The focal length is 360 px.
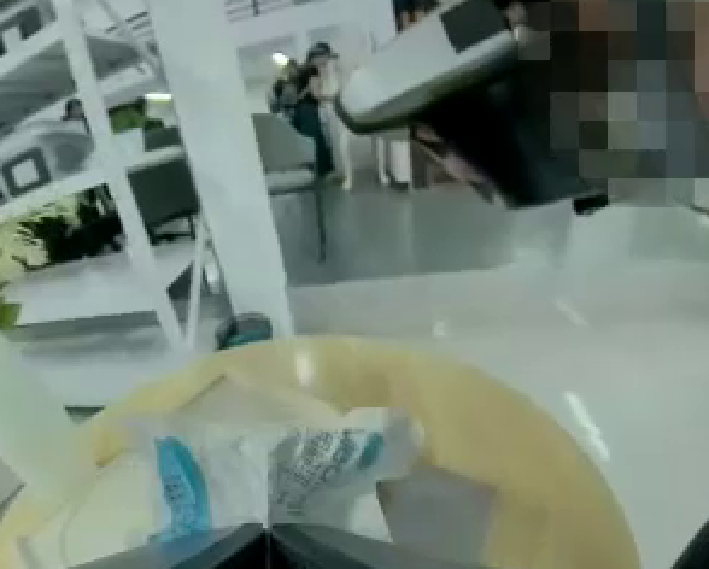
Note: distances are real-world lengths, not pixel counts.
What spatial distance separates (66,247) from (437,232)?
7.622 feet

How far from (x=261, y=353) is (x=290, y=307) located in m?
1.294

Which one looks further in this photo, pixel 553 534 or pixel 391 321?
pixel 391 321

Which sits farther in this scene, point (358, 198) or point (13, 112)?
point (358, 198)

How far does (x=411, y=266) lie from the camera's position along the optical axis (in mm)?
1888

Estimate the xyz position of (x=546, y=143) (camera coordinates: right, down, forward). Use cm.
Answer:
(8.4, -6.2, 15.6)

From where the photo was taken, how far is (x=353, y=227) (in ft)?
8.198

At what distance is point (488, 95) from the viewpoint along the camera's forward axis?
0.487 feet

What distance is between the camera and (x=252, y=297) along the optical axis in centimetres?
159.7

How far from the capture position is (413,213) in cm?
269.2

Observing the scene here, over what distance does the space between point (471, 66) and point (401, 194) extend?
3.165 m

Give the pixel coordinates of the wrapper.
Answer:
[261,459]

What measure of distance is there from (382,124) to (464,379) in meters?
0.346

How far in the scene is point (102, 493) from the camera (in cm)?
21.2

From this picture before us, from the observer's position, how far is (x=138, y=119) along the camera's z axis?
1143 millimetres

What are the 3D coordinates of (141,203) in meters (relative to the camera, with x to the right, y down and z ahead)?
(-0.981, -0.417, 1.538)

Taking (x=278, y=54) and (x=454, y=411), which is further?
(x=278, y=54)

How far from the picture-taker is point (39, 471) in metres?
0.215
